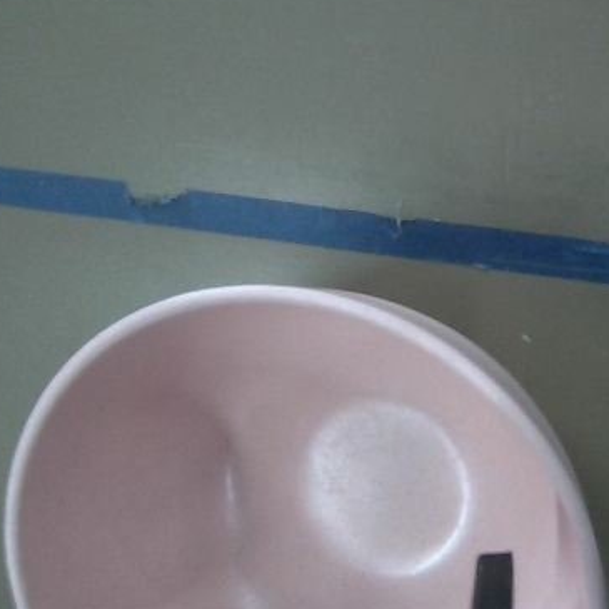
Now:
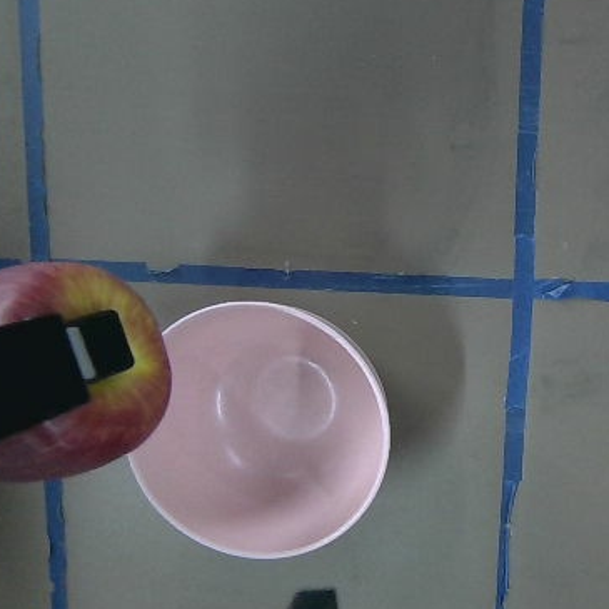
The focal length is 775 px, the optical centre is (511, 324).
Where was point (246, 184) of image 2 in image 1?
[329, 30]
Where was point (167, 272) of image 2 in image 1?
[164, 204]
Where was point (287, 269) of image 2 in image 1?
[399, 216]
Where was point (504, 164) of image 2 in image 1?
out of view
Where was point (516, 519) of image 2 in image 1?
out of view
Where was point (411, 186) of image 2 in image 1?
out of view
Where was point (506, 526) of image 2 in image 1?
out of view
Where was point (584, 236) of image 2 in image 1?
out of view
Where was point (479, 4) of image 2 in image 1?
out of view
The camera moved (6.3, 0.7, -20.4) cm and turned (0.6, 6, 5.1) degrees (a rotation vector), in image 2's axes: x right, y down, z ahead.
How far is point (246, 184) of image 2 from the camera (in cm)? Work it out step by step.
Same point in image 1: (329, 30)
Lens distortion: small
Without the rotation = (329, 30) rotated by (-0.6, -6, -5.1) degrees = (216, 51)
Parallax in y = 51 - 184 = -133 px
Pixels from centre = 51 - 324 = -273 px
Depth = (focal length * move down - pixels from centre * move ahead) / parallax = (775 * 0.7 - (-273) * (-20.4)) / (-133) = (542.5 - 5569.2) / (-133) = -5026.7 / (-133) = 37.8 cm
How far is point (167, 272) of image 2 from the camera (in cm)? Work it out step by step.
Same point in image 1: (164, 204)
Lens distortion: small
Without the rotation = (164, 204) rotated by (-0.6, -6, -5.1) degrees = (52, 243)
Parallax in x = 52 - 167 = -115 px
Pixels from centre = 52 - 511 = -459 px
Depth = (focal length * move right - pixels from centre * move ahead) / parallax = (775 * 6.3 - (-459) * (-20.4)) / (-115) = (4882.5 - 9363.6) / (-115) = -4481.1 / (-115) = 39.0 cm
